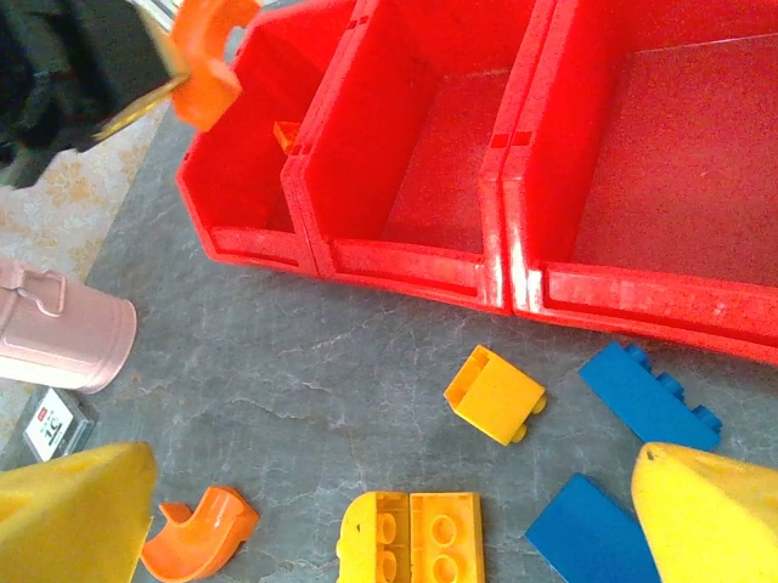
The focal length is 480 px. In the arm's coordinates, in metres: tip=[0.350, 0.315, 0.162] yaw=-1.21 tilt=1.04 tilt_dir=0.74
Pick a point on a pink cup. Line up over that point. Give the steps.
Pink cup: at (61, 340)
Spot straight below the gripper: (552, 496)
Offset right in the image ≈ -0.359 m
Offset up in the image ≈ 0.124 m
Image right, in the arm's axes = (cos(yaw), sin(yaw)) = (cos(-1.21), sin(-1.21)) = (0.353, -0.936)
Image up, in the arm's axes = (-sin(yaw), cos(yaw)) = (0.936, 0.353)
Move = offset right × image right + offset up × image up = -0.359 × (0.353, -0.936) + 0.124 × (0.936, 0.353) = (-0.011, 0.380) m
Goal = tip + move = (0.350, 0.315) + (-0.011, 0.380) = (0.339, 0.695) m
Distance to move = √((-0.011)² + 0.380²) = 0.380 m
Already lined up (within 0.02 m)? 0.380 ≥ 0.02, so no
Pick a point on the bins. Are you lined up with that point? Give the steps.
Bins: at (512, 169)
Spot straight below the gripper: (552, 496)
Offset right in the image ≈ 0.016 m (measured in the arm's xy plane; from this camera angle, the point appears left of the landing spot)
Offset up in the image ≈ 0.113 m
Image right, in the arm's axes = (cos(yaw), sin(yaw)) = (cos(-1.21), sin(-1.21)) = (0.353, -0.936)
Image up, in the arm's axes = (-sin(yaw), cos(yaw)) = (0.936, 0.353)
Move = offset right × image right + offset up × image up = 0.016 × (0.353, -0.936) + 0.113 × (0.936, 0.353) = (0.111, 0.025) m
Goal = tip + move = (0.350, 0.315) + (0.111, 0.025) = (0.461, 0.340) m
Distance to move = √(0.111² + 0.025²) = 0.114 m
Lined up (within 0.02 m)? 0.114 ≥ 0.02, so no
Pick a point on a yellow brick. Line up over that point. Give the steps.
Yellow brick: at (413, 533)
Spot straight below the gripper: (552, 496)
Offset right in the image ≈ -0.070 m
Offset up in the image ≈ -0.012 m
Image right, in the arm's axes = (cos(yaw), sin(yaw)) = (cos(-1.21), sin(-1.21)) = (0.353, -0.936)
Image up, in the arm's axes = (-sin(yaw), cos(yaw)) = (0.936, 0.353)
Move = offset right × image right + offset up × image up = -0.070 × (0.353, -0.936) + (-0.012) × (0.936, 0.353) = (-0.036, 0.061) m
Goal = tip + move = (0.350, 0.315) + (-0.036, 0.061) = (0.314, 0.376) m
Distance to move = √((-0.036)² + 0.061²) = 0.071 m
Already lined up (within 0.02 m)? 0.071 ≥ 0.02, so no
